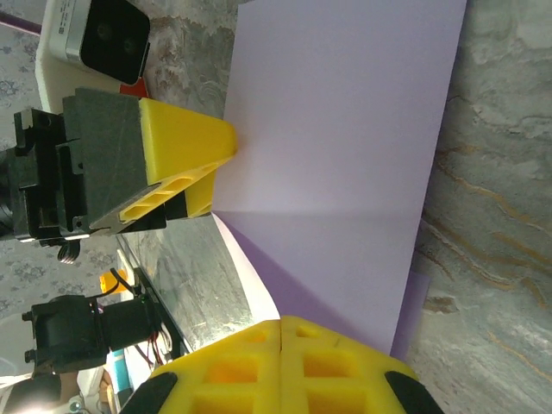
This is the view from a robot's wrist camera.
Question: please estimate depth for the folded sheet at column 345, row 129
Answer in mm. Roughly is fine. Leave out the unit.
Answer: 133

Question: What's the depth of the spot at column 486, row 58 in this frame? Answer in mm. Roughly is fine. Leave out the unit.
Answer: 96

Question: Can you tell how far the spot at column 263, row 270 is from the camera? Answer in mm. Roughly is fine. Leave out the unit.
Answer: 164

